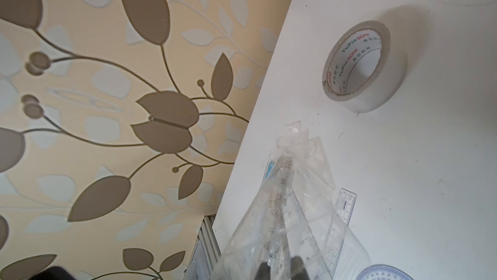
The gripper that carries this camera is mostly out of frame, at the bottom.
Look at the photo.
Sideways move to line up with the tape roll, please. Use inches. Positive means left. -> -5.1
Is the tape roll beyond where the jaws end up after a 24 inches advance along their pointing direction? -> no
